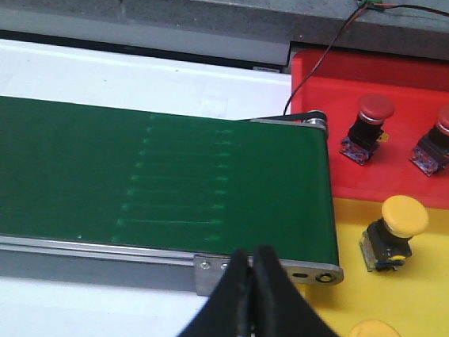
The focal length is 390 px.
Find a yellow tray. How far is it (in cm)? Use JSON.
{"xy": [444, 301], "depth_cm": 35.1}
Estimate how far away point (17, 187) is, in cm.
31.5
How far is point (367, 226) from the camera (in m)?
0.401
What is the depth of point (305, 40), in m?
0.508
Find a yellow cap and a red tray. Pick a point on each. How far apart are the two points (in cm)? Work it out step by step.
Yellow cap: pixel (405, 216), depth ≈ 31.6 cm
Red tray: pixel (420, 86), depth ≈ 55.2 cm
Gap in the image plane ≈ 19.3 cm
Depth gap = 55.2 − 31.6 = 23.6 cm
Straight-line distance = √(gap in the image plane² + depth gap²) = √(19.3² + 23.6²) = 30.5 cm
